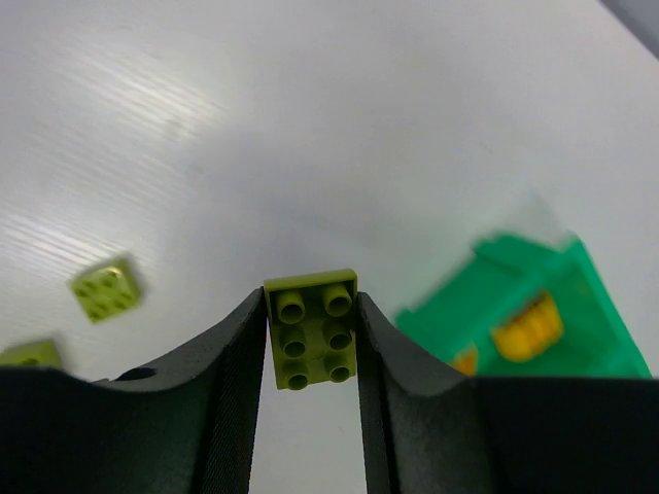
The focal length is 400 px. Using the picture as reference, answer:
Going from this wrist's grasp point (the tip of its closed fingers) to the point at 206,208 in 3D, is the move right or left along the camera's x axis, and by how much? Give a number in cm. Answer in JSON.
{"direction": "left", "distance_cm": 7.7}

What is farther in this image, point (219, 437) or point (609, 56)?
point (609, 56)

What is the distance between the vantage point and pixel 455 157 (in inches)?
12.47

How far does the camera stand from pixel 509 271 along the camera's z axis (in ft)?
0.941

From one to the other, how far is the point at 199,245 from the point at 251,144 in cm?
7.9

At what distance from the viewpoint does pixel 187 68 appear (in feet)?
0.825

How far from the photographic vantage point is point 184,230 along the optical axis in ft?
0.905

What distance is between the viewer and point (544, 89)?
0.325 meters

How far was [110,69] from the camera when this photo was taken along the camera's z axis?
241 mm

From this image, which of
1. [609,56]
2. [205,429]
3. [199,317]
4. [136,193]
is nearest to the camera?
[205,429]

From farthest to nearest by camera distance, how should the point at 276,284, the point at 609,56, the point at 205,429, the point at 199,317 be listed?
1. the point at 609,56
2. the point at 199,317
3. the point at 276,284
4. the point at 205,429

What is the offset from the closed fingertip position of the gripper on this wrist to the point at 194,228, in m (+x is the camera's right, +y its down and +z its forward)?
(-0.086, -0.032, 0.128)

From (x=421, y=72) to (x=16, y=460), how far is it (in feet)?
1.024

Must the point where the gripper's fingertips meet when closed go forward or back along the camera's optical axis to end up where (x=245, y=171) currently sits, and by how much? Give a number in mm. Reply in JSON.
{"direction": "forward", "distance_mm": 127}

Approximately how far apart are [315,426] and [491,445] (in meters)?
0.342

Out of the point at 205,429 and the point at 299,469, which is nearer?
the point at 205,429

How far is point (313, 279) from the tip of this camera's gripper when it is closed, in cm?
1.5

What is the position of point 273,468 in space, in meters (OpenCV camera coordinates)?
(-0.047, 0.190, 0.346)

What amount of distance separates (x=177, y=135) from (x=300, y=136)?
8.1 cm

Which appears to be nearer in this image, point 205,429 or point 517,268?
point 205,429

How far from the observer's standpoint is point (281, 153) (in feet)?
0.918

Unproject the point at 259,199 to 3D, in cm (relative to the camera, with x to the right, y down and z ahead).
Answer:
(-4.8, -3.6, 28.4)

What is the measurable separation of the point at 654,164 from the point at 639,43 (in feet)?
0.360

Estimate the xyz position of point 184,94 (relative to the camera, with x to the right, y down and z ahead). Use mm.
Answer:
(-91, -99, 255)

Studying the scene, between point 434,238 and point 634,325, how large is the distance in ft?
0.885

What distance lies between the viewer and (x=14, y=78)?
23.0 cm

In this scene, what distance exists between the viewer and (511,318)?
12.77 inches
